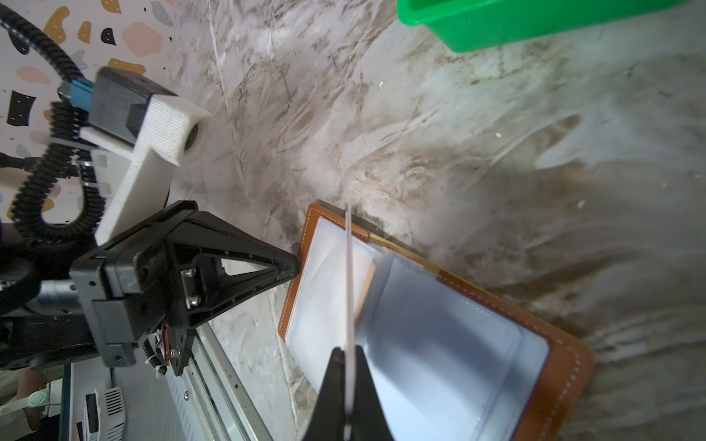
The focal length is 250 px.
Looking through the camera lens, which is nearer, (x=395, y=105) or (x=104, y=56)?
(x=395, y=105)

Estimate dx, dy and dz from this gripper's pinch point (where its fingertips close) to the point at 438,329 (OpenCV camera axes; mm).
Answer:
(44, -1, 23)

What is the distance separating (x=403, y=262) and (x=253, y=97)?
8.65 inches

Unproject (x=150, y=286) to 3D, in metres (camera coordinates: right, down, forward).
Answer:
(-0.106, 0.034, 0.133)

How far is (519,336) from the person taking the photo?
0.320 feet

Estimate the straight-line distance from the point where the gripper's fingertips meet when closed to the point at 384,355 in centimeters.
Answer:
4.8

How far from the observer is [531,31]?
0.10 metres

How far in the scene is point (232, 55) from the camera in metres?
0.29

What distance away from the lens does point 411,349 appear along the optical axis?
0.408ft

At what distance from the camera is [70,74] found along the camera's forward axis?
13.6 cm

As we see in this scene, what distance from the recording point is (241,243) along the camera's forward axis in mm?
168

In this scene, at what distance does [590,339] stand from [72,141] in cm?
25.2

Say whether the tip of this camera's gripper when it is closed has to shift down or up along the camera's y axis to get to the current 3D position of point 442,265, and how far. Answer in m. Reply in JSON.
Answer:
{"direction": "up", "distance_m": 0.028}

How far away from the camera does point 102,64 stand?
0.46 m

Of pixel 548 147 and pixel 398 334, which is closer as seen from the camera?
pixel 548 147

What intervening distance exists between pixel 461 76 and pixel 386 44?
55mm

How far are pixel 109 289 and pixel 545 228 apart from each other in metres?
0.20

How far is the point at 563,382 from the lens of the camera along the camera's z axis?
0.09m

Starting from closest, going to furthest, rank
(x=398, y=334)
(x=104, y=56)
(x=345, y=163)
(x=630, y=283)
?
(x=630, y=283)
(x=398, y=334)
(x=345, y=163)
(x=104, y=56)

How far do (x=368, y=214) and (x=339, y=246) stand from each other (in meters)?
0.03

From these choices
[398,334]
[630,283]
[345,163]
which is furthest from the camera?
[345,163]

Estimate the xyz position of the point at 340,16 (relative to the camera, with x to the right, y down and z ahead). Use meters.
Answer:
(-0.005, -0.137, 0.179)

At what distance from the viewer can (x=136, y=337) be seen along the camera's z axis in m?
0.13

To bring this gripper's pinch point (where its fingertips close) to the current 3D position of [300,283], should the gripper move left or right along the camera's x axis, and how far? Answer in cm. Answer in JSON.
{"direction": "left", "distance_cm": 3.3}

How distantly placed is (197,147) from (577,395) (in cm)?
21.3

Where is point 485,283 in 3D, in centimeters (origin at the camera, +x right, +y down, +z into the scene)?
(6.2, 2.7, 11.1)

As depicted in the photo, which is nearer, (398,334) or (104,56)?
(398,334)
